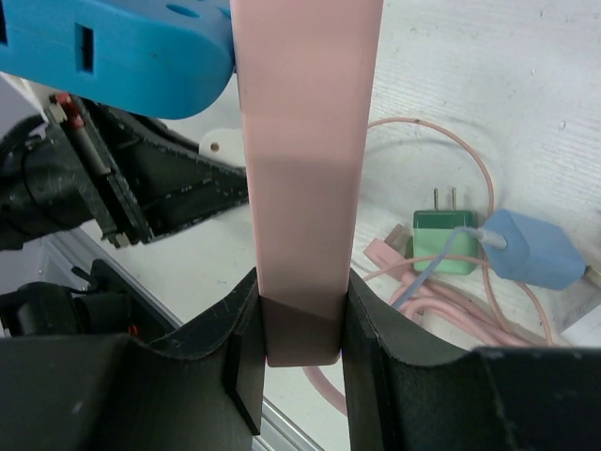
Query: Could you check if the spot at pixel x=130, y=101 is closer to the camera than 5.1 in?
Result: Yep
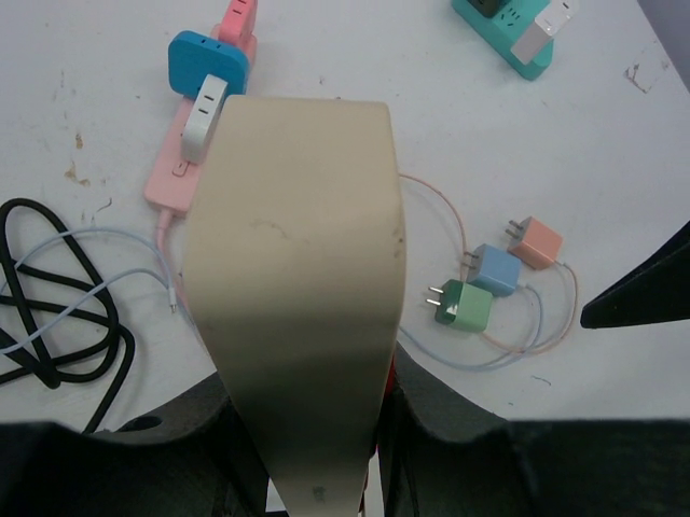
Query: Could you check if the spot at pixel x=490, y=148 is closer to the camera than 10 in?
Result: Nope
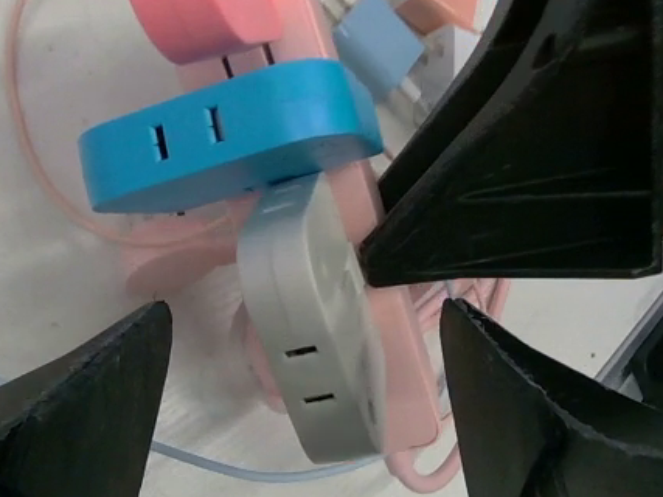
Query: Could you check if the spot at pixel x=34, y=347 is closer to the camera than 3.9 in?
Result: Nope
